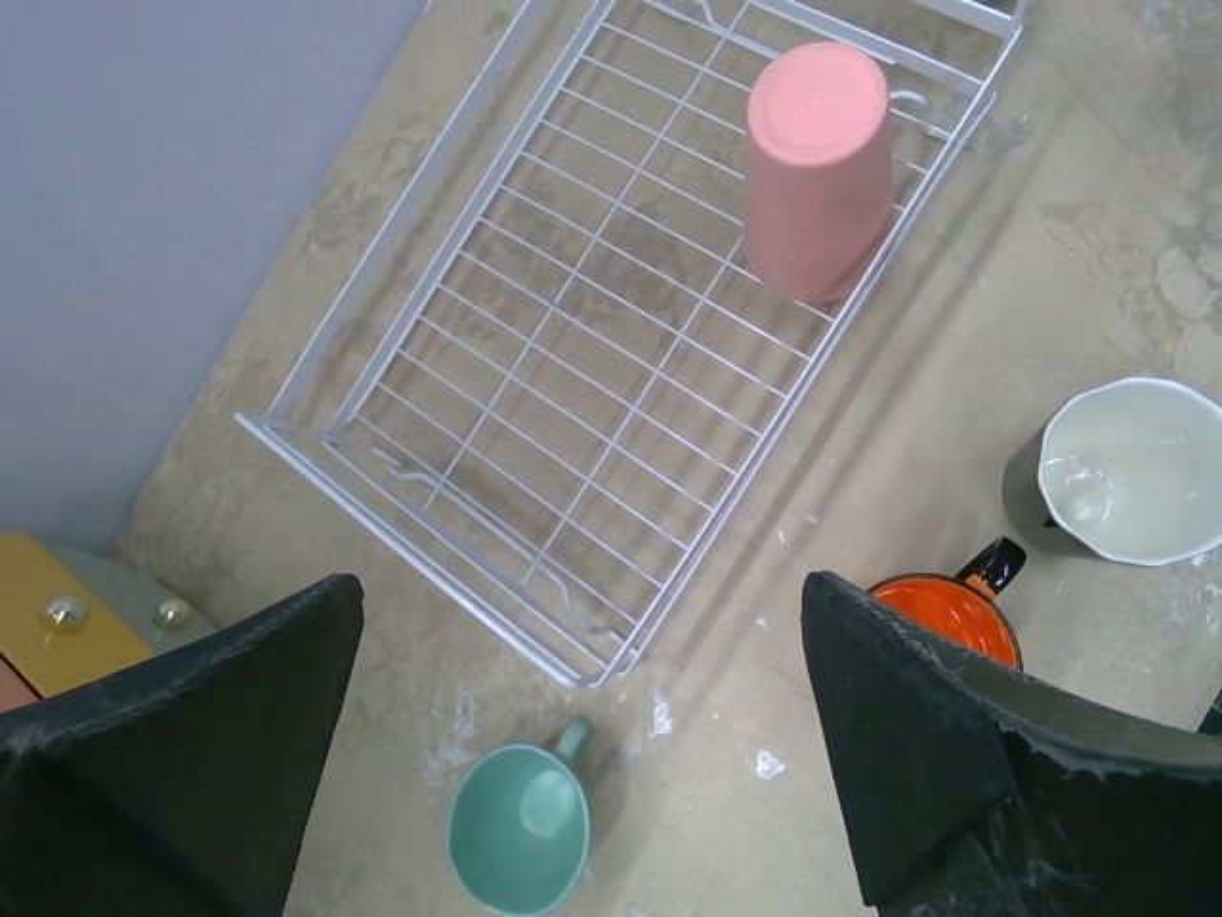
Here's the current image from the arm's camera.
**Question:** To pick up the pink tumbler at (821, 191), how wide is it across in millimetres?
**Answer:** roughly 68 mm

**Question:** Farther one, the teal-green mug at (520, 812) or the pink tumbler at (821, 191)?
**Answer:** the teal-green mug

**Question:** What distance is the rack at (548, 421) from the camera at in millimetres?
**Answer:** roughly 519 mm

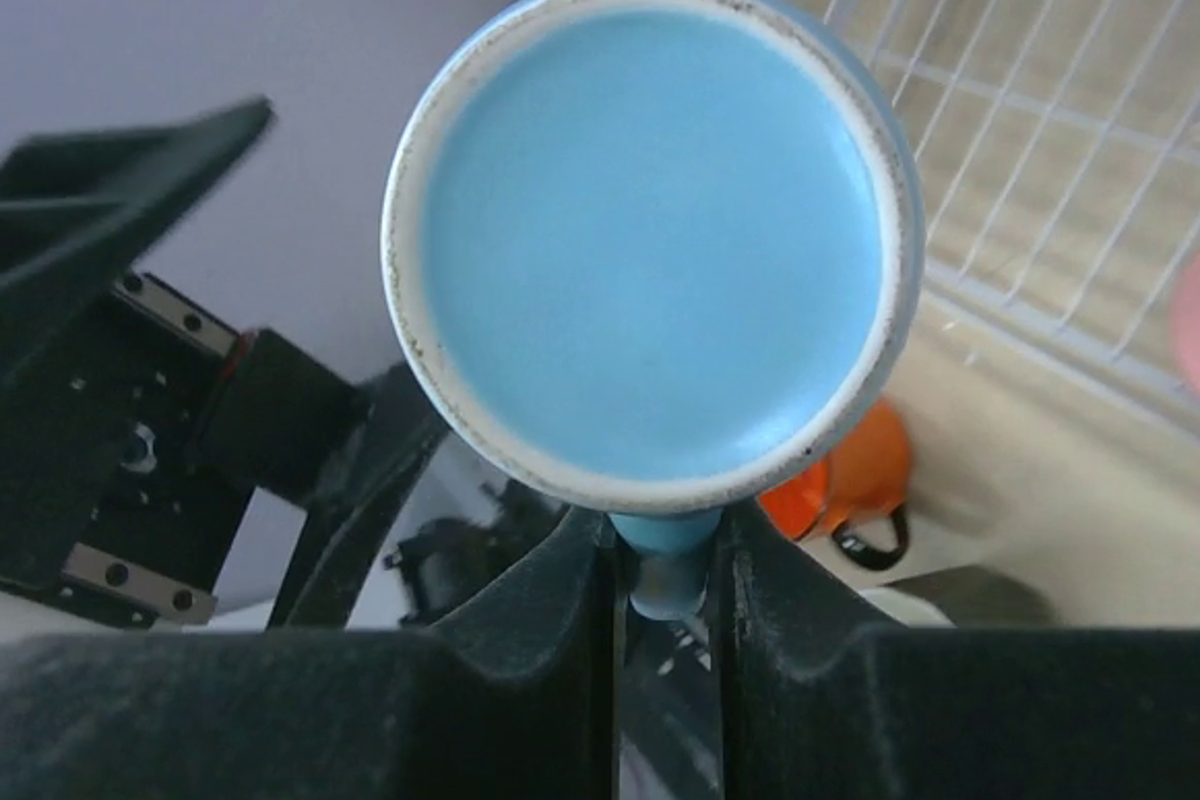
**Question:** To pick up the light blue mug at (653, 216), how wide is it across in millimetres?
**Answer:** roughly 58 mm

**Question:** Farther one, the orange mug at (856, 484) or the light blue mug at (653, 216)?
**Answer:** the orange mug

